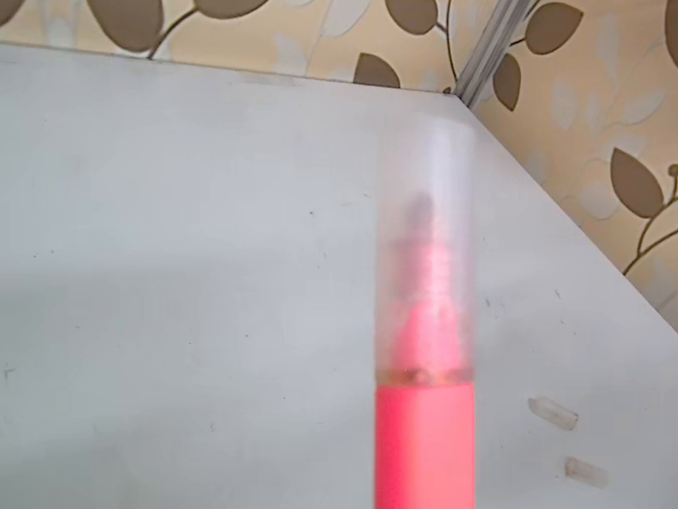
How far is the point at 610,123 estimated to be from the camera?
2.277ft

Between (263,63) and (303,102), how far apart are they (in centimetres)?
8.5

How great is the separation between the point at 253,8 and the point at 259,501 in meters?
0.512

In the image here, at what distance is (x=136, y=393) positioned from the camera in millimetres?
311

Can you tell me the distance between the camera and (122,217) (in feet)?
1.321

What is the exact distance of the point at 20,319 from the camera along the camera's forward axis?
12.64 inches

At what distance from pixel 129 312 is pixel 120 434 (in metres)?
0.081

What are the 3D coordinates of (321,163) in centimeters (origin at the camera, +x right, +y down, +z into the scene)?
(-1.3, -8.9, 54.4)

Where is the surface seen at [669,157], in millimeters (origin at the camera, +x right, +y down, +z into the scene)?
(461, -126, 631)

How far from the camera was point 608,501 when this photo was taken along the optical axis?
14.25 inches

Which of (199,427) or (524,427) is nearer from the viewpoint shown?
(199,427)

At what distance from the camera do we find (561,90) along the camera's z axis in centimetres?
75.5

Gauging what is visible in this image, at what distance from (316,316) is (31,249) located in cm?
18.7

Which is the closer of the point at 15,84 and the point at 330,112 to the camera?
the point at 15,84

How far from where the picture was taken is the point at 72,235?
0.375 metres

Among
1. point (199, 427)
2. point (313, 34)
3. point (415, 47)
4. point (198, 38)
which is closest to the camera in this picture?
point (199, 427)

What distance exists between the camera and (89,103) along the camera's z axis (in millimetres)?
480

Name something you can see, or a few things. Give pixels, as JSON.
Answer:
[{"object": "clear cap", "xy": [424, 246]}]
